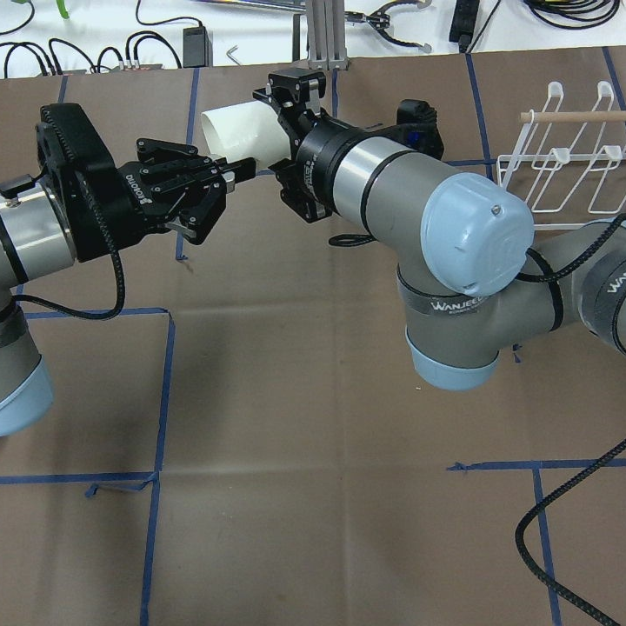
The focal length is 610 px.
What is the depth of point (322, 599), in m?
0.72
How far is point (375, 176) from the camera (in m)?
0.46
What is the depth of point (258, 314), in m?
0.88
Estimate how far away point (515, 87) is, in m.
1.03
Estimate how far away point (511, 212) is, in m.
0.40
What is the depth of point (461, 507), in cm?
76.4
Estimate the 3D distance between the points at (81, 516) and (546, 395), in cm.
62.7
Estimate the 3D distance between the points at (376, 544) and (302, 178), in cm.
46.2
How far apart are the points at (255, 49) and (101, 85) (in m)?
0.31
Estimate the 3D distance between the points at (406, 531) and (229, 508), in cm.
22.4
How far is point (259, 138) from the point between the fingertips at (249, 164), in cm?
2.7
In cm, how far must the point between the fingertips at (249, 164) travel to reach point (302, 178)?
9.0
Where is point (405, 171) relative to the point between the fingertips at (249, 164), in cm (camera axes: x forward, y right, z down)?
-15.5, 13.2, 4.3
